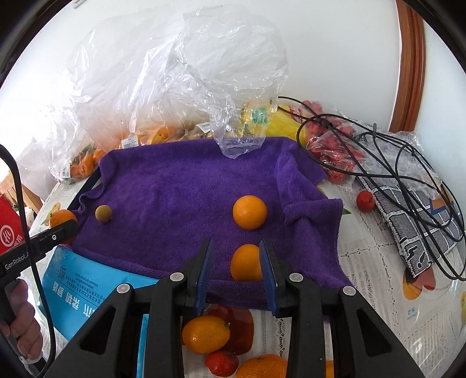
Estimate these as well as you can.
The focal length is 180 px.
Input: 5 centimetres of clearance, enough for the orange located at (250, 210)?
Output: Yes.
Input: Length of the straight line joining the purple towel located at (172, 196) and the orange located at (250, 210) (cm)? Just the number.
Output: 11.5
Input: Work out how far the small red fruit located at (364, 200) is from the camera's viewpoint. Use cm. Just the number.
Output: 18.2
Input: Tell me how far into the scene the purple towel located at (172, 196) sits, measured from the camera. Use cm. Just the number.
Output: 23.0
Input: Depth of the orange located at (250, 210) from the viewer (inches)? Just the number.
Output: 6.7
